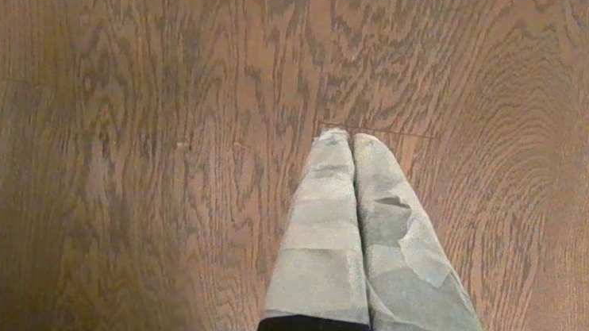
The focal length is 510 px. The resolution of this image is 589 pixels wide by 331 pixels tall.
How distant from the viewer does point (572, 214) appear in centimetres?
54.2

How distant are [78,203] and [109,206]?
0.033 metres

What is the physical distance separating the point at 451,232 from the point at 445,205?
0.098ft

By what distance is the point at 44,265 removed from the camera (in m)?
0.543

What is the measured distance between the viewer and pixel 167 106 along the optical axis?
0.528m

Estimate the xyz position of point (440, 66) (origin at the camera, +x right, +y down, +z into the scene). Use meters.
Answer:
(0.149, -0.102, 0.526)

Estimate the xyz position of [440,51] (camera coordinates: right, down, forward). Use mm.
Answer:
(149, -116, 524)

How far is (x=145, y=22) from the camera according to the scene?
0.521m

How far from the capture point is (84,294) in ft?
1.790

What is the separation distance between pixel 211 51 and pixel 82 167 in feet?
0.590

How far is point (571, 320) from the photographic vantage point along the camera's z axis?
55.4 centimetres

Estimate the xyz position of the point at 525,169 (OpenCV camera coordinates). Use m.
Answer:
(0.244, 0.004, 0.537)

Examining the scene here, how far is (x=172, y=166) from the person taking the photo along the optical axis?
1.751 feet

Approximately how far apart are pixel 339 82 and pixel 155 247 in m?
0.258

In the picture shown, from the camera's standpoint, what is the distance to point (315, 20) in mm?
521

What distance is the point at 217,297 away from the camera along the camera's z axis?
1.793 feet

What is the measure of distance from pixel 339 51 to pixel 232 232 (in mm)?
217

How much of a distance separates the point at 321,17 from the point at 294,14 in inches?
1.11
